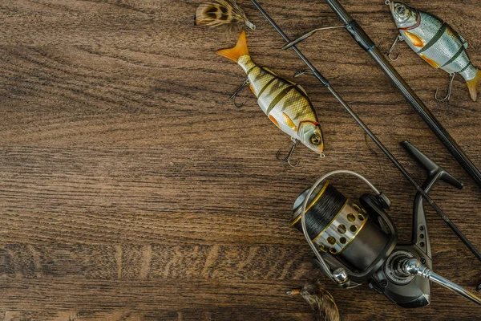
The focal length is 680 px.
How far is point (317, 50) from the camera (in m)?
0.52
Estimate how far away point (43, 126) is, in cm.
51.7
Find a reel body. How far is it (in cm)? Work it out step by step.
Position in the image: (363, 245)
Edge pixels: (304, 192), (429, 301)
Size in pixels = √((429 − 304)² + (301 − 192)²) = 166 px
True size ≈ 11.9 cm
Depth = focal length × true size ÷ size in pixels = 680 × 11.9 ÷ 166 = 48.7 cm
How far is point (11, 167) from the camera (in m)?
0.52
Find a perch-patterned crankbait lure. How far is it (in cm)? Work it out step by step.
Position in the image: (279, 99)
Edge pixels: (234, 47), (322, 155)
Size in pixels = √((322 − 234)² + (155 − 47)²) = 139 px
True size ≈ 10.1 cm
Depth = focal length × true size ÷ size in pixels = 680 × 10.1 ÷ 139 = 49.4 cm
